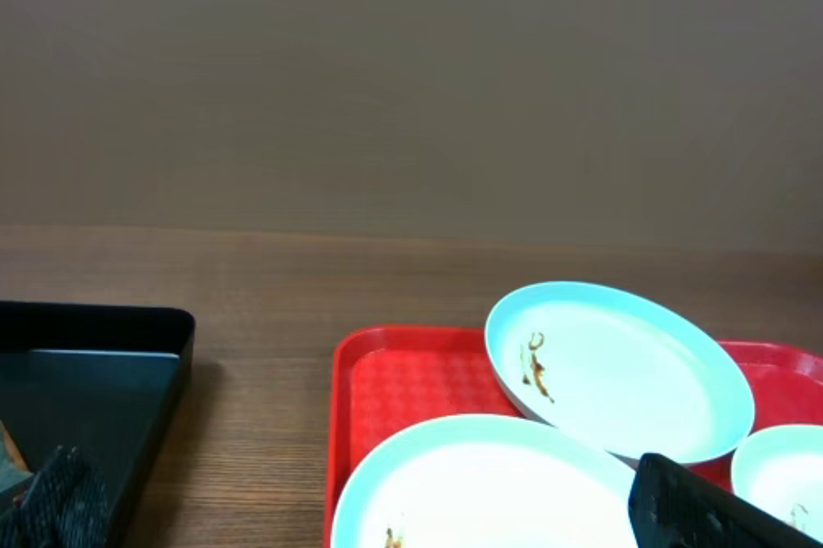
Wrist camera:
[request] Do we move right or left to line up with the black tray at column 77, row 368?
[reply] Left
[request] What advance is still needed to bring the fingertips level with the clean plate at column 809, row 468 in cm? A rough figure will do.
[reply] 18cm
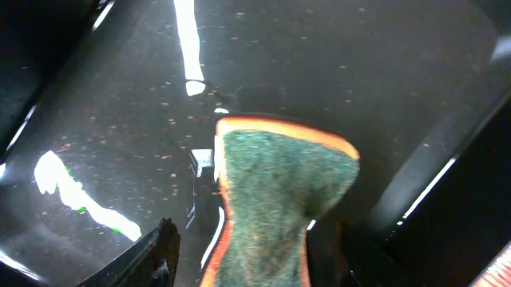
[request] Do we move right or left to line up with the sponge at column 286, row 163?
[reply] Right
